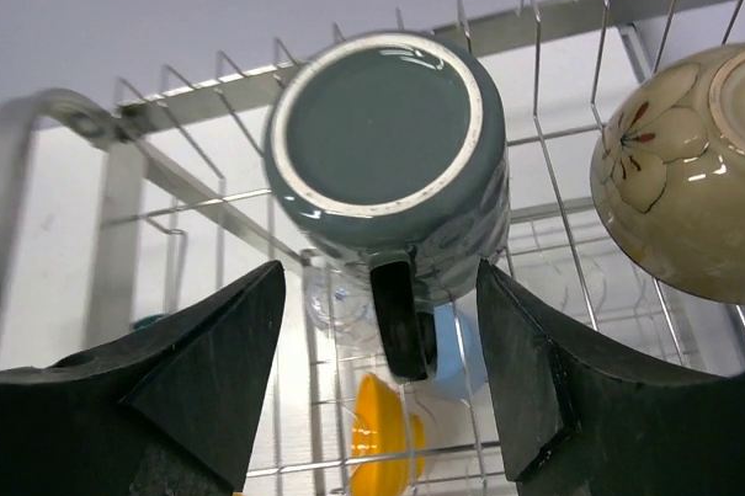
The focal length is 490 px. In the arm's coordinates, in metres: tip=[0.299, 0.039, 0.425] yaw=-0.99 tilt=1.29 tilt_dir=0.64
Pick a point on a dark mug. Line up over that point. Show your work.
Dark mug: at (379, 155)
Where the gripper would land: (379, 275)
Offset right in the picture: about 0.002 m
Offset up in the picture: about 0.036 m
Picture right, in the arm's axes = (cos(yaw), sin(yaw)) = (cos(-0.99), sin(-0.99)) = (0.549, -0.836)
Picture up, in the arm's axes = (-sin(yaw), cos(yaw)) = (0.836, 0.549)
Move = offset right * picture right + offset up * picture up = 0.002 * (0.549, -0.836) + 0.036 * (0.836, 0.549) = (0.031, 0.018) m
Goal = tip + move = (0.299, 0.039) + (0.031, 0.018) = (0.330, 0.057) m
Distance to move = sqrt(0.031^2 + 0.018^2) = 0.036 m
Lined up to begin with (within 0.02 m)? 0.036 >= 0.02, so no
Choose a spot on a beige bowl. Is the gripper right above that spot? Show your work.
Beige bowl: at (687, 168)
Where the gripper would land: (379, 275)
Offset right in the picture: about 0.106 m
Offset up in the picture: about 0.042 m
Picture right, in the arm's axes = (cos(yaw), sin(yaw)) = (cos(-0.99), sin(-0.99)) = (0.549, -0.836)
Picture up, in the arm's axes = (-sin(yaw), cos(yaw)) = (0.836, 0.549)
Move = offset right * picture right + offset up * picture up = 0.106 * (0.549, -0.836) + 0.042 * (0.836, 0.549) = (0.093, -0.066) m
Goal = tip + move = (0.299, 0.039) + (0.093, -0.066) = (0.392, -0.027) m
Distance to move = sqrt(0.093^2 + (-0.066)^2) = 0.114 m
Lined up (within 0.02 m)? 0.114 >= 0.02, so no
